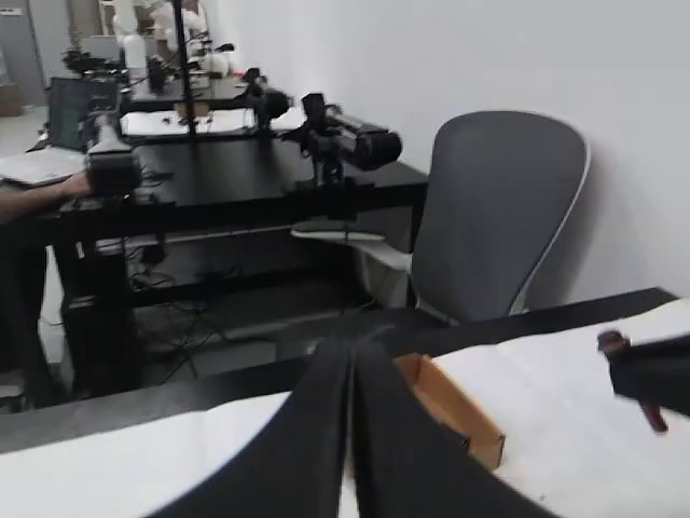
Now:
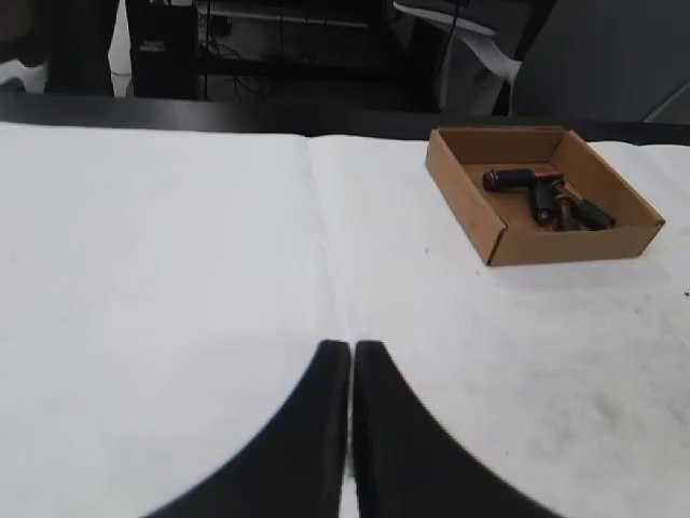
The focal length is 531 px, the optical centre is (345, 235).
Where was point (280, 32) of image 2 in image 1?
[210, 250]
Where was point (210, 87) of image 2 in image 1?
[145, 317]
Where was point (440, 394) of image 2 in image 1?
out of view
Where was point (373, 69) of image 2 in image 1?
[300, 267]
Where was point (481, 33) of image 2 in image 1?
[372, 240]
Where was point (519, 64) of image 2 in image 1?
[410, 256]
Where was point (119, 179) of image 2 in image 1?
out of view
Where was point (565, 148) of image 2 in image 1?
[424, 371]
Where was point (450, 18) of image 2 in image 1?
[341, 234]
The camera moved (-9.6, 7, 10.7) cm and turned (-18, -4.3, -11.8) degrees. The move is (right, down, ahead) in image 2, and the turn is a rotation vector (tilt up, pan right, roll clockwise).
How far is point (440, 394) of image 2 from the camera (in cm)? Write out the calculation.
Same point in image 1: out of view, so can't triangulate
Depth ≈ 32.5 cm
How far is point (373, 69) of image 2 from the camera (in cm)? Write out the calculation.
Same point in image 1: (300, 267)
Lens distortion: small
Corrected for the turn = (300, 267) rotated by (18, 4.3, 11.8) degrees = (351, 92)
Parallax in y = 92 − 69 = 23 px
Pixels from centre = 92 − 235 = -143 px
Depth = (focal length × move down − pixels from centre × move ahead) / parallax = (531 × 7 − (-143) × 10.7) / 23 = (3717 − (-1530.1)) / 23 = 5247.1 / 23 = 228.1 cm
